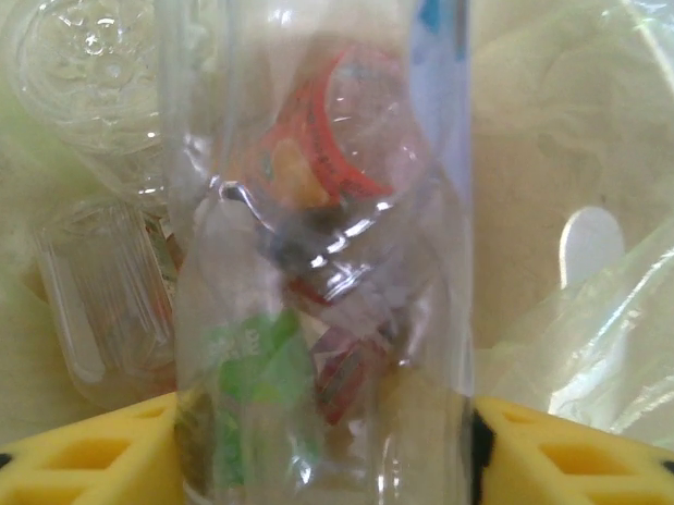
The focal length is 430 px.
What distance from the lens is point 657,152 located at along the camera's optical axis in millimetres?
108

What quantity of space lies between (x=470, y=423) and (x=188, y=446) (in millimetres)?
55

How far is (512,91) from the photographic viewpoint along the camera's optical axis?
0.479ft

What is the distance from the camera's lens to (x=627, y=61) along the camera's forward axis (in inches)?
4.39

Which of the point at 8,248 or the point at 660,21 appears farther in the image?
the point at 8,248

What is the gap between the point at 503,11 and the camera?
139mm

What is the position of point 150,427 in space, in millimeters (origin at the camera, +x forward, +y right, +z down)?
(72, -32, 30)

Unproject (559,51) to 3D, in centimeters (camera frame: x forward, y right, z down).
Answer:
(12.7, 6.6, -6.0)

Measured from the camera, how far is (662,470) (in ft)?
0.20

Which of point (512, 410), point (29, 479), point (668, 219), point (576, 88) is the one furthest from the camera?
point (576, 88)

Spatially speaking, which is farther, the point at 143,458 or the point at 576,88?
the point at 576,88

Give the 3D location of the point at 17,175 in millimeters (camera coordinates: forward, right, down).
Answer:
(206, -156, -37)

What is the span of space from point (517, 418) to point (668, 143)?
0.08 m

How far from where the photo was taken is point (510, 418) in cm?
7.9

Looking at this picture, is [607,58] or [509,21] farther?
[509,21]

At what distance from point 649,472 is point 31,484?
0.283 feet

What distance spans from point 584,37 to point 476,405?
105 mm

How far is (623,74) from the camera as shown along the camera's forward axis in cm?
11.3

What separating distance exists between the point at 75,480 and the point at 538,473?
0.07 meters

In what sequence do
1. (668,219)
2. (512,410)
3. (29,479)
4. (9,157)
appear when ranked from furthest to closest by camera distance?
(9,157) → (668,219) → (512,410) → (29,479)

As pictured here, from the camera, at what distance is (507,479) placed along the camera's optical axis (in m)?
0.07

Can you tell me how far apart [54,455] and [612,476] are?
0.277ft

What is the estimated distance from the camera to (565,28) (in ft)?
0.41
